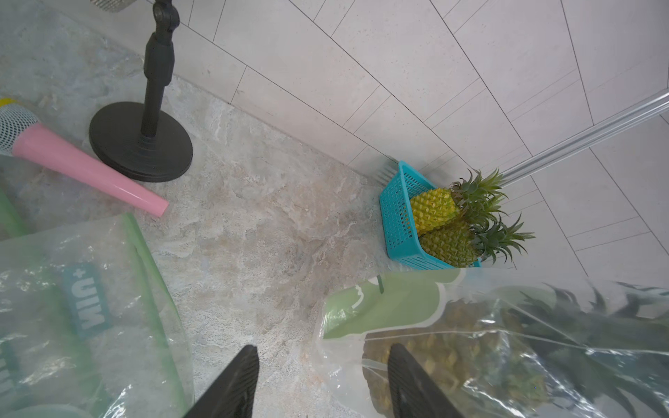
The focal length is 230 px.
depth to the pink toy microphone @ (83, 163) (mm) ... 249
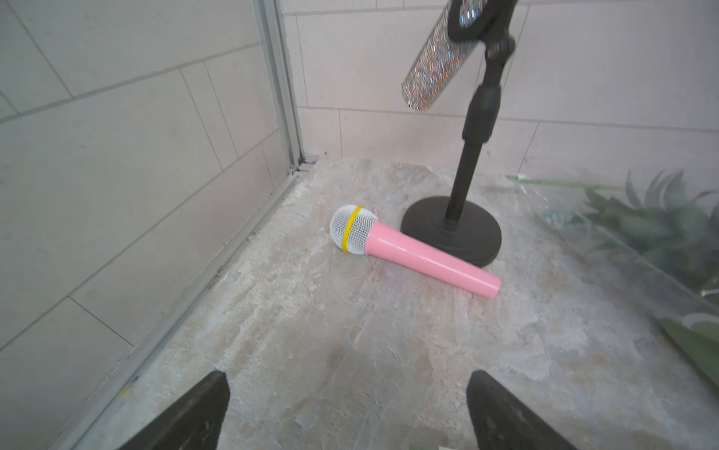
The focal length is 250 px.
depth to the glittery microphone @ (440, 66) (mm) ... 227
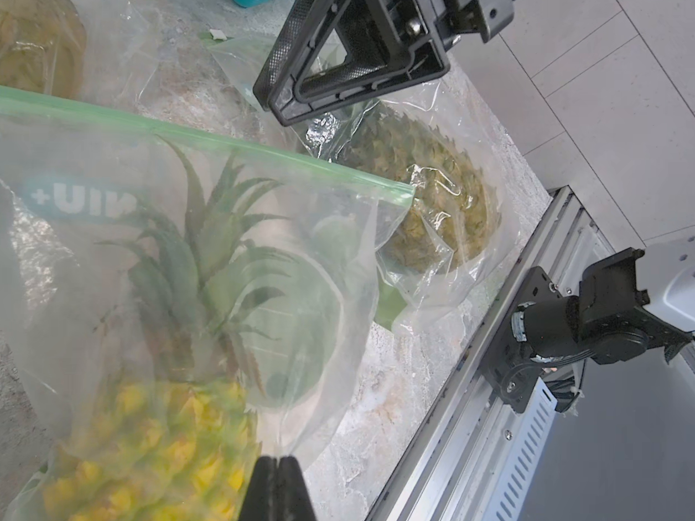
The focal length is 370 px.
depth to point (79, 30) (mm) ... 200
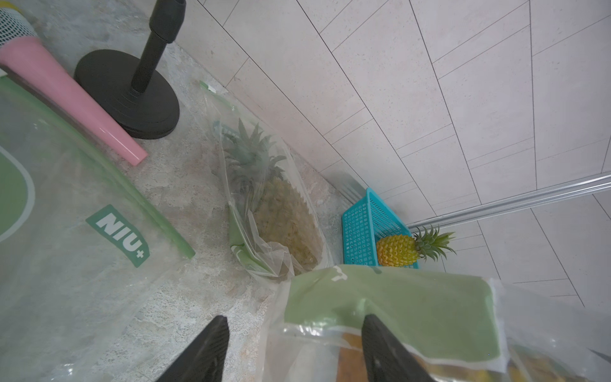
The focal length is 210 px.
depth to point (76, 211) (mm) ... 212
